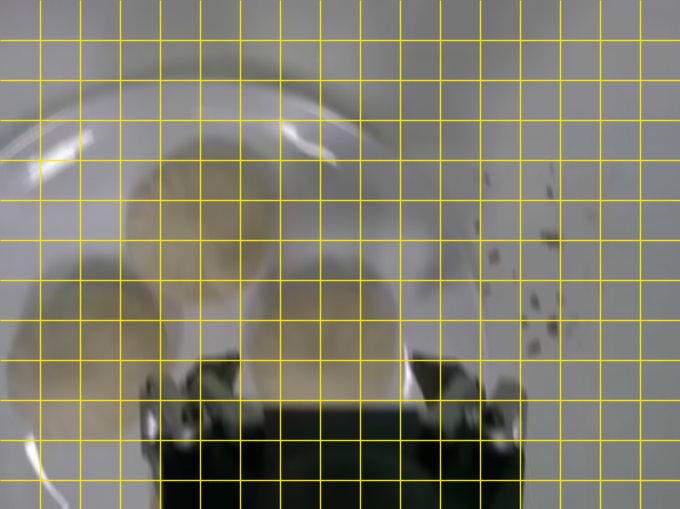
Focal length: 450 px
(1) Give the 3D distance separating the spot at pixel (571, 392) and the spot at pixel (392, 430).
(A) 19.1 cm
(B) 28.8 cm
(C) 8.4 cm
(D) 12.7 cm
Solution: A
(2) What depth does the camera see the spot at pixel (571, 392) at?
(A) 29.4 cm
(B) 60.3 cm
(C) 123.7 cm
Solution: A
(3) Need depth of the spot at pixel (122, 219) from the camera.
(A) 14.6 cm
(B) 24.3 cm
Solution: B
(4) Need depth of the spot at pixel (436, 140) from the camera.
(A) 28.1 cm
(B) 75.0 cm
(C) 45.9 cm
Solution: A
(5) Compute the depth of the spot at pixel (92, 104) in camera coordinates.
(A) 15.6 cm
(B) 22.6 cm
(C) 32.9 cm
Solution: B
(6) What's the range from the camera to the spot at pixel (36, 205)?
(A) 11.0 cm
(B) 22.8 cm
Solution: B
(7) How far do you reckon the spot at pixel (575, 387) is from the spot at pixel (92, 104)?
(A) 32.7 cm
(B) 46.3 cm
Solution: A
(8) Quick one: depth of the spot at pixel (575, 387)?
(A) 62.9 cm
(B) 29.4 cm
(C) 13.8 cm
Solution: B
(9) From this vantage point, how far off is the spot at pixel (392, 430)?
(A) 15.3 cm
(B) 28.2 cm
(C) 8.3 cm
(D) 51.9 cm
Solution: A
